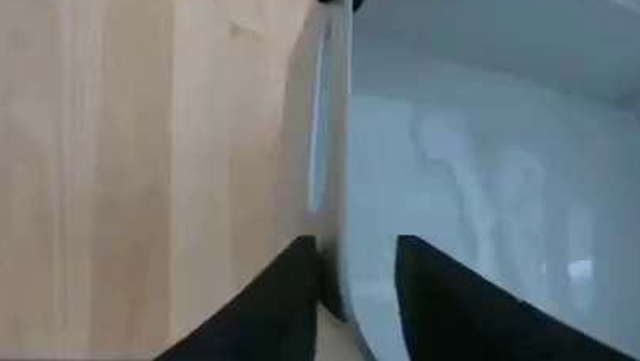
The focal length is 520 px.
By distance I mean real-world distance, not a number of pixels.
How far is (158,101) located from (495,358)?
284mm

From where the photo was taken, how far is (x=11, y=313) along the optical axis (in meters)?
0.24

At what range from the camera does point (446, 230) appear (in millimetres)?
218

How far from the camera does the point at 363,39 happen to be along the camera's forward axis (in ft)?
0.73

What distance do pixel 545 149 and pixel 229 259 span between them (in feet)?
0.64

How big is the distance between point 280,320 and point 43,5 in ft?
0.88

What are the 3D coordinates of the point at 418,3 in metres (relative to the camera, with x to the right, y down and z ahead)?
(0.040, -0.072, 0.211)

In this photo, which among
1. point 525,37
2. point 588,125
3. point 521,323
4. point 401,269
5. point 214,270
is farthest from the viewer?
point 214,270

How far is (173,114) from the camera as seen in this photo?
318 millimetres

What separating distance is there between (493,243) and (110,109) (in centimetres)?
21.3

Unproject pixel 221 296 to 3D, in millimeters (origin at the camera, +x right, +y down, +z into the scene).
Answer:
(-62, 72, 325)

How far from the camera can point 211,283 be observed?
32.1cm

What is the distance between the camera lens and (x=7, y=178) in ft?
0.80

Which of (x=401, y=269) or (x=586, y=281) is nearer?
(x=401, y=269)

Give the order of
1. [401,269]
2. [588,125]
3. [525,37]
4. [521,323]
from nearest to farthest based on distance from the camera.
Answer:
[521,323]
[401,269]
[525,37]
[588,125]

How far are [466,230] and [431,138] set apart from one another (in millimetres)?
42

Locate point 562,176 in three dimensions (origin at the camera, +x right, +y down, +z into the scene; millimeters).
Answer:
(118, -2, 256)

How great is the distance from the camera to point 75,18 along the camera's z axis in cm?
27.9

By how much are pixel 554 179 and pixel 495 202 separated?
0.134 feet

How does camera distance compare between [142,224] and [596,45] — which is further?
[142,224]

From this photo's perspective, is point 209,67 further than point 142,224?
Yes

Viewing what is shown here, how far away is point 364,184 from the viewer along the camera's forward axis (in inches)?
8.15

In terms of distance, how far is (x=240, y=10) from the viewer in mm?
373
